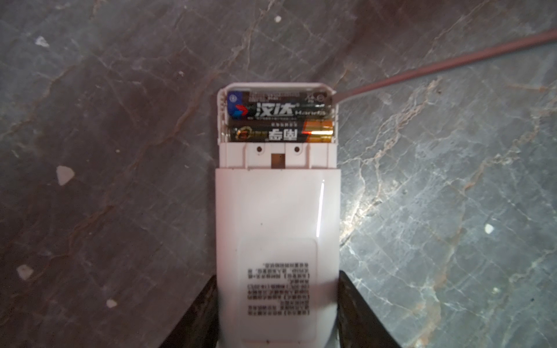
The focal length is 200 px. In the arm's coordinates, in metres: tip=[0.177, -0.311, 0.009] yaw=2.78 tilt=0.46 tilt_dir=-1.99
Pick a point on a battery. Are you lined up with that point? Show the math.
Battery: at (310, 131)
Spot straight below the gripper: (274, 286)
Offset right in the picture ≈ 0.015 m
Offset up in the picture ≈ 0.068 m
Picture right, in the arm's axes = (cos(yaw), sin(yaw)) = (cos(2.78), sin(2.78)) = (-0.935, 0.354)
Picture up, in the arm's axes = (-sin(yaw), cos(yaw)) = (-0.354, -0.935)
Move = offset right × picture right + offset up × picture up = 0.015 × (-0.935, 0.354) + 0.068 × (-0.354, -0.935) = (-0.038, -0.058) m
Goal = tip + move = (0.177, -0.311) + (-0.038, -0.058) = (0.139, -0.369) m
Distance to move = √((-0.038)² + (-0.058)²) = 0.069 m
Lined up (within 0.02 m)? 0.069 ≥ 0.02, so no
